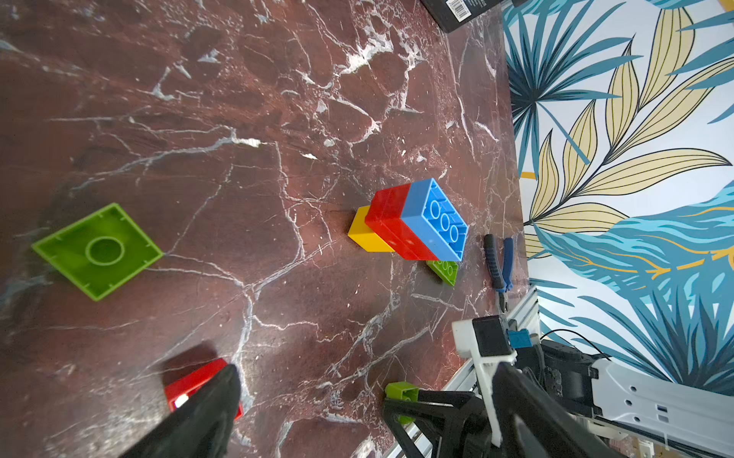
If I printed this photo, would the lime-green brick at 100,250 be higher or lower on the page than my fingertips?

In the photo, the lime-green brick at 100,250 appears higher than the fingertips.

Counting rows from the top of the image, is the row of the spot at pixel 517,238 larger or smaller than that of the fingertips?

The row number is smaller for the spot at pixel 517,238.

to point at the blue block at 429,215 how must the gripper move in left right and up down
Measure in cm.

To point right at the blue block at 429,215, I need to shift 4.6 cm right and 1.1 cm up.

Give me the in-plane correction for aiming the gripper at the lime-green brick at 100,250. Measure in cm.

To center the lime-green brick at 100,250 on the tool axis, the gripper moves 13.0 cm left and 2.3 cm up.

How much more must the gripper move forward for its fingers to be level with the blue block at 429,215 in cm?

For the fingertips to be even with the blue block at 429,215, the arm must advance 10.9 cm.

